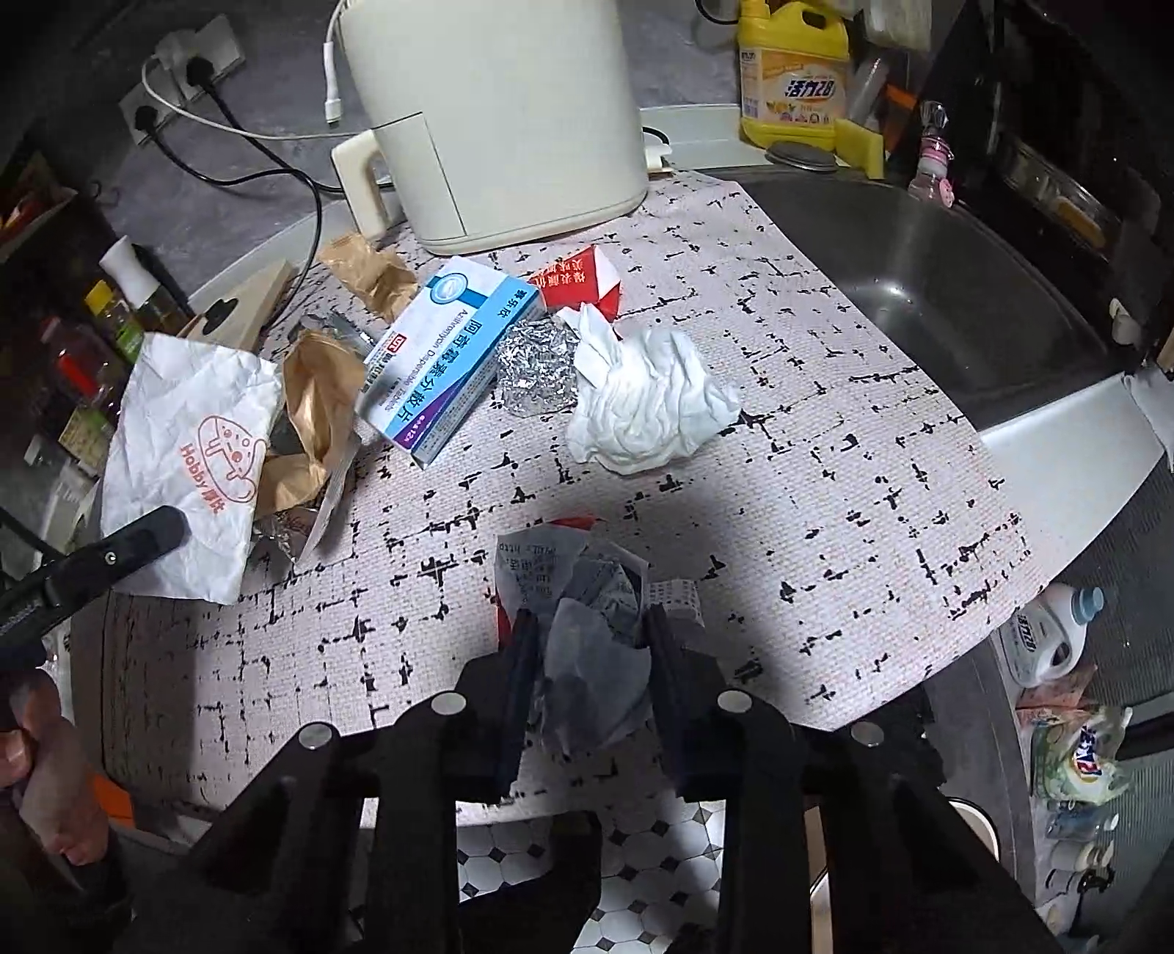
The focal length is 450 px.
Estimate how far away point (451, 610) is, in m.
0.178
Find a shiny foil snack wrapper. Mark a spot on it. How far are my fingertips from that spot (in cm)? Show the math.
Where the fingertips would meet: pixel (590, 626), depth ≈ 12.9 cm
Shiny foil snack wrapper: pixel (536, 352), depth ≈ 20.1 cm
Ahead = object depth − fingertip depth = 20.1 − 12.9 = 7.2 cm
Right of the fingertips ≈ -2.5 cm
Down from the fingertips ≈ -10.6 cm
Distance = √(ahead² + right² + down²) = √(7.2² + (-2.5)² + (-10.6)²) = 13.1 cm
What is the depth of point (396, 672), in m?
0.168
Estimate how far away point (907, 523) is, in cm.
15.8
